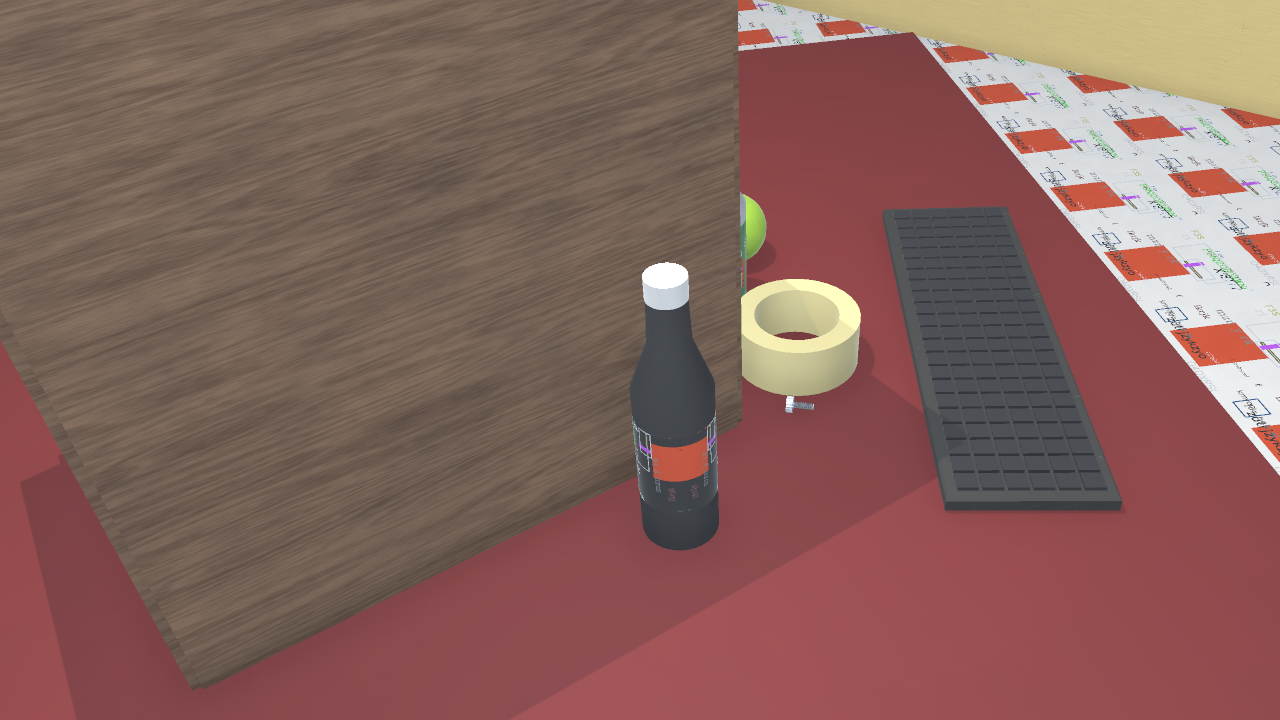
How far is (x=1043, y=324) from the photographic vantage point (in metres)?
0.980

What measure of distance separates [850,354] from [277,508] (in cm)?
49.7

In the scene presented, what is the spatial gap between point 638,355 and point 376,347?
0.695 feet

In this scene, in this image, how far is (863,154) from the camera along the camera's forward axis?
1.286m

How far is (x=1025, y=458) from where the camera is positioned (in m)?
0.846

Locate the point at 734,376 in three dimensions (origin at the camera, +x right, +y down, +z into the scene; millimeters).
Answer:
(78, 14, 887)

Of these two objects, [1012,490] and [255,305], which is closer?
[255,305]

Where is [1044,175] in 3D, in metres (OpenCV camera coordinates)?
(1.030, -0.470, 2.741)

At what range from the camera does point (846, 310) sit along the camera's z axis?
0.963 metres

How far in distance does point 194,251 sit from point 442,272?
15.1 cm

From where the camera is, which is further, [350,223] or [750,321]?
[750,321]

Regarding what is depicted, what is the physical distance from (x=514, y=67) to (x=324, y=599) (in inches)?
15.62

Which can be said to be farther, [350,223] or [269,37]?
[350,223]

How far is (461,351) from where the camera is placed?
0.720 m

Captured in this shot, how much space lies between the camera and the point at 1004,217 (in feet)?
3.706

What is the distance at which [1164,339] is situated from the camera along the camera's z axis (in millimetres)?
976

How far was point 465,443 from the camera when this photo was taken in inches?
30.07
